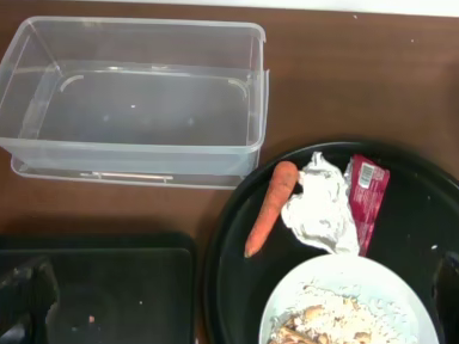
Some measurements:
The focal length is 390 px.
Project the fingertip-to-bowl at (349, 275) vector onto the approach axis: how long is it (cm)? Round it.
26
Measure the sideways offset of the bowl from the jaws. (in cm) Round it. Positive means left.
-12
